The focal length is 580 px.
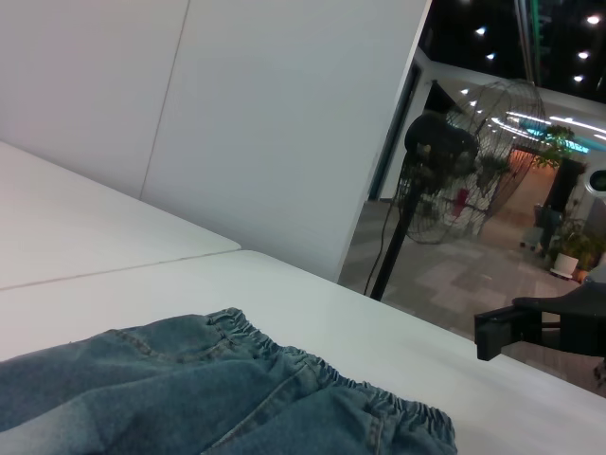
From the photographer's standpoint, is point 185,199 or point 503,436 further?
point 185,199

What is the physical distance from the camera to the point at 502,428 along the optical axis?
52.9 cm

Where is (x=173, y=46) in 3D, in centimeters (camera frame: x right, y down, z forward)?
(-21.1, -31.6, 99.8)

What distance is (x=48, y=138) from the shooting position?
1099 mm

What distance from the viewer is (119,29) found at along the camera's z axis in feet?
3.378

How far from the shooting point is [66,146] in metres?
1.087

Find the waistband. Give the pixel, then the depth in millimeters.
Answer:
[322, 370], 474 millimeters

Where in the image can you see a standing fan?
[436, 152]

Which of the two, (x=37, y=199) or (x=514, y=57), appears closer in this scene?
(x=37, y=199)

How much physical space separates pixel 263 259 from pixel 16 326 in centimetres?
45.0

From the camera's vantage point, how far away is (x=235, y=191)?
979 mm

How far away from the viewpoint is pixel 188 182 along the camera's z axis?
1.008 m

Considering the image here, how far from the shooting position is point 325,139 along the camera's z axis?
91.8cm

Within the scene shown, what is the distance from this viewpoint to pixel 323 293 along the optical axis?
0.785 meters

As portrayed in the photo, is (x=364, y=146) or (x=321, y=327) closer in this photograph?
(x=321, y=327)

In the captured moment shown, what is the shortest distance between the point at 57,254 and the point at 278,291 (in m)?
0.264

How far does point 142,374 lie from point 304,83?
63.7 cm

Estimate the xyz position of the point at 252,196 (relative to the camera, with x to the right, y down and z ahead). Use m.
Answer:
(-0.075, -0.058, 0.968)

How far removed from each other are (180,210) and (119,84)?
0.253 m
